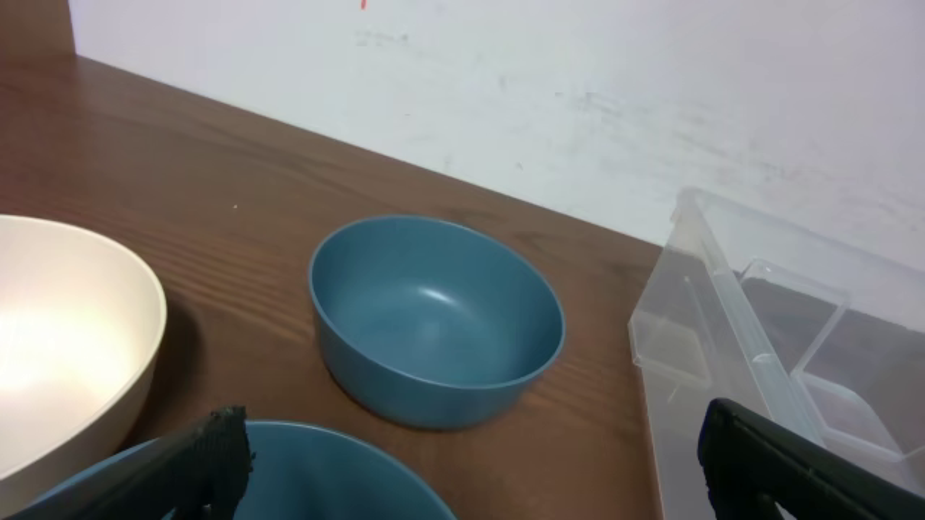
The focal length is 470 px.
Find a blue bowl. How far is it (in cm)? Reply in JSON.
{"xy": [441, 318], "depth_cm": 37.4}
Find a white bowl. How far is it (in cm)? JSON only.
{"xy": [81, 293], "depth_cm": 25.8}
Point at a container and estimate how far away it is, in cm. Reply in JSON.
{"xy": [778, 318], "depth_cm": 42.9}
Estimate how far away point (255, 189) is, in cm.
45.6
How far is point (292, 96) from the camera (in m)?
0.59
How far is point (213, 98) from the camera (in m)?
0.60
